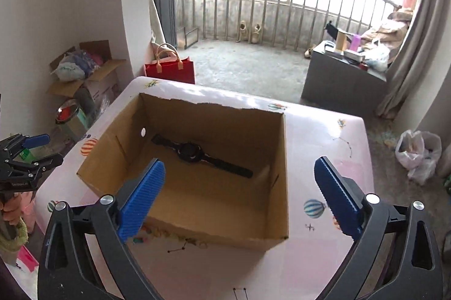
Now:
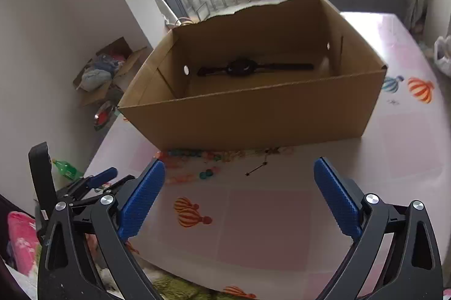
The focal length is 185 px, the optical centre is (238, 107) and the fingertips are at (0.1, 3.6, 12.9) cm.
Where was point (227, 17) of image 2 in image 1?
[191, 104]
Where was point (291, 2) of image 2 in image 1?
[253, 112]
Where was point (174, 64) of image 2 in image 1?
[132, 129]
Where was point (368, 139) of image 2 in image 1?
[271, 255]
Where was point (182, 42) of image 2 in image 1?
[145, 108]
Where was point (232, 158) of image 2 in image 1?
[159, 235]
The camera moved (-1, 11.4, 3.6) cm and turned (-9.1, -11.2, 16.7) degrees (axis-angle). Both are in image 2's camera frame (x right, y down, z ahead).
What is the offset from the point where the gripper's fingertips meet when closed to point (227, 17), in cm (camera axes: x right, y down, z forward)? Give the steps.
Match in image 1: (191, 104)
Lens distortion: too large to triangulate
Depth: about 27.9 cm
Right of the camera: about -1.7 cm
Down from the camera: about -14.8 cm
Offset = (right, down, depth) - fingertips = (-1.7, -14.8, 27.9) - (0.1, 3.6, 12.9) = (-1.8, -18.4, 15.0) cm
Between the fingers? no
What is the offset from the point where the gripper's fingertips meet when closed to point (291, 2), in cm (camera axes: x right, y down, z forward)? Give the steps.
Match in image 1: (253, 112)
Lens distortion: too large to triangulate
Depth: about 24.9 cm
Right of the camera: about 8.4 cm
Down from the camera: about -16.6 cm
Offset = (right, down, depth) - fingertips = (8.4, -16.6, 24.9) - (0.1, 3.6, 12.9) = (8.3, -20.2, 12.0) cm
Between the fingers? no
